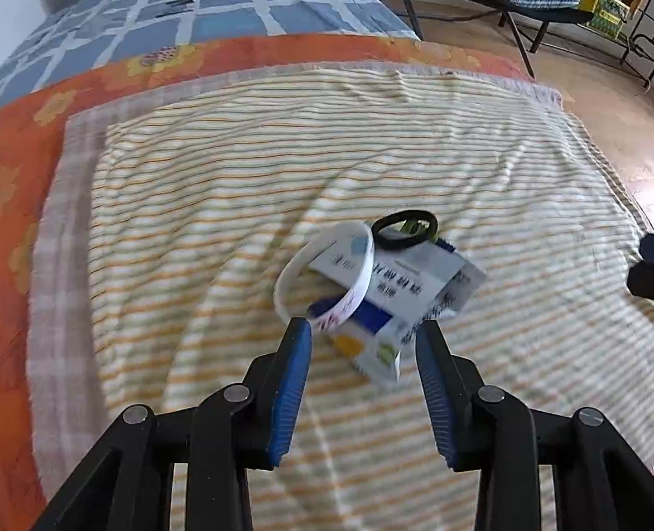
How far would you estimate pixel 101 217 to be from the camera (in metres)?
0.219

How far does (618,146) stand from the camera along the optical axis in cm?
93.8

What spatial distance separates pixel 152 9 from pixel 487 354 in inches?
33.17

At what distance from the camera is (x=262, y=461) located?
2.64 inches

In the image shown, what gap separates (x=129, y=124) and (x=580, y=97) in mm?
1665

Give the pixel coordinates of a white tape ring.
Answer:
(326,274)

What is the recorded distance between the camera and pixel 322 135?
27.9cm

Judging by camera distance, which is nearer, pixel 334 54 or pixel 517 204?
pixel 517 204

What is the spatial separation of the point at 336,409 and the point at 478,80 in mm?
403

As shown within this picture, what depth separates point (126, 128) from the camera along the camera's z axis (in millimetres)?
261

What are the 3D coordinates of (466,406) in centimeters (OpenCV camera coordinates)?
(3.2, 3.4, 7.2)

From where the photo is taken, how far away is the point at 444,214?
0.828 feet

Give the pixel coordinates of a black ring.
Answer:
(404, 228)

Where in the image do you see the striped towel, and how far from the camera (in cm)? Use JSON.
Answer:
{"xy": [226, 201], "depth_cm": 23.5}

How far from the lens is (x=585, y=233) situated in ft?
0.872

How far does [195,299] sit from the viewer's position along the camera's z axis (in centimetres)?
19.9

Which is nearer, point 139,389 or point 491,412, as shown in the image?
point 491,412

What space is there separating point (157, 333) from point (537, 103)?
1.694 feet

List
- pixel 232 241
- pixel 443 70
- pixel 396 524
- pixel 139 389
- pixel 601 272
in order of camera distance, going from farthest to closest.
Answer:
1. pixel 443 70
2. pixel 601 272
3. pixel 232 241
4. pixel 139 389
5. pixel 396 524

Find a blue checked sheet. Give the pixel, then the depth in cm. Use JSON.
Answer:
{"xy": [226, 6], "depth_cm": 51.5}

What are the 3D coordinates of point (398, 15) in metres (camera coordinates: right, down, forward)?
(0.299, -1.130, 1.231)
